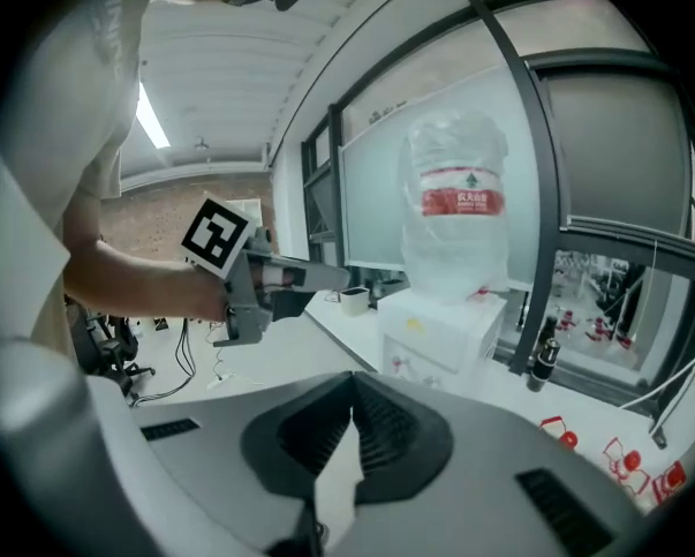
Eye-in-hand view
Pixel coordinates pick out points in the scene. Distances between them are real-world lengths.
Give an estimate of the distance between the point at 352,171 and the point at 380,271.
1.04 m

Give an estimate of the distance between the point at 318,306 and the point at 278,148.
2.63 m

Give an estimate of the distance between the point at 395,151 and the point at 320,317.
1.74 m

